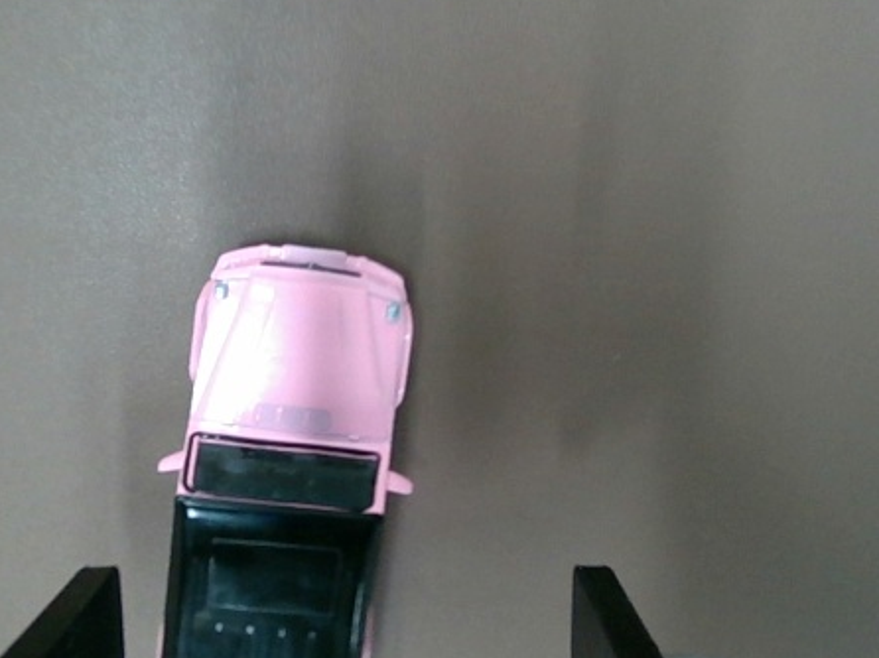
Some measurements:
Operator question: is the jeep at <296, 385> on the right of the gripper? Format: JSON
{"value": false}
From the gripper's perspective, how far above or below its aim is the jeep at <296, 385> in centimetres? Format: JSON Count down as positive.
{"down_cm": -4.0}
How far forward is the jeep at <296, 385>, measured from the fingertips along where the gripper points in centimetres? Format: JSON
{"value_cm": 1.5}
